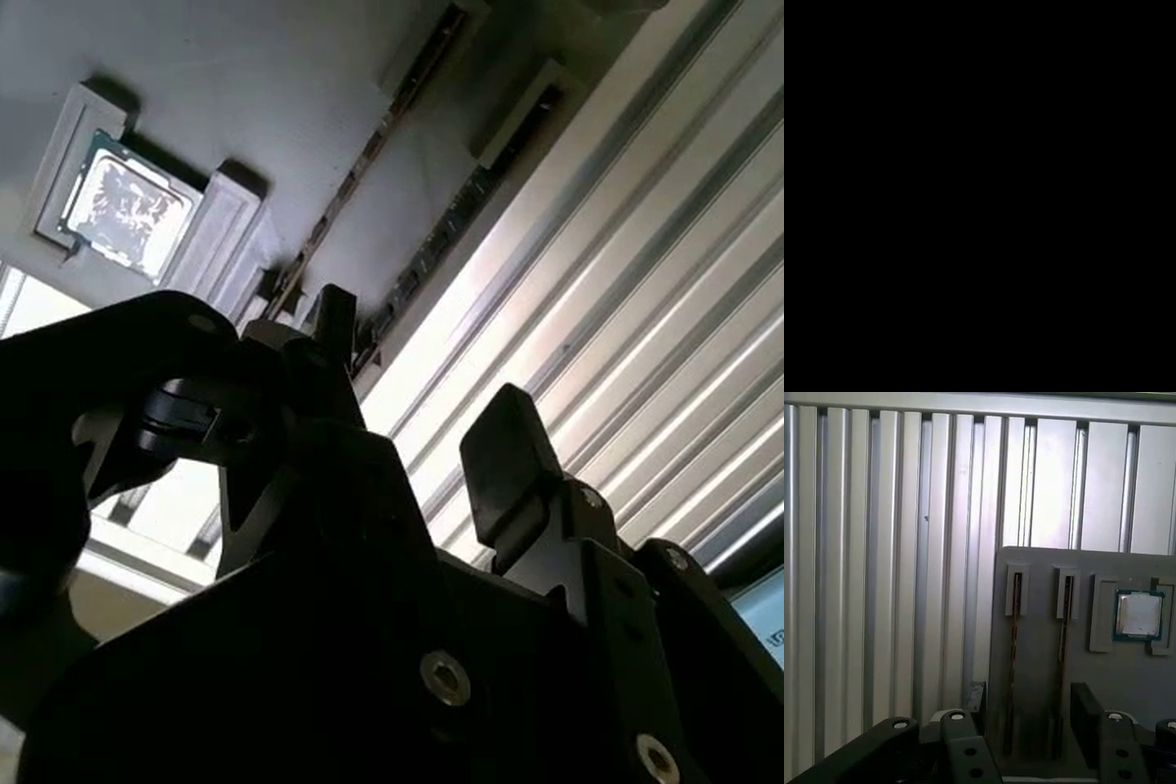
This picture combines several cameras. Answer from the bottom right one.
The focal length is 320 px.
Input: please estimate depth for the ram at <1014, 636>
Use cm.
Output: I'd estimate 24.5 cm.
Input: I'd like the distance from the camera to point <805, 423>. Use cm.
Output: Depth: 25.7 cm.
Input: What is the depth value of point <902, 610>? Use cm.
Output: Its depth is about 26.1 cm.
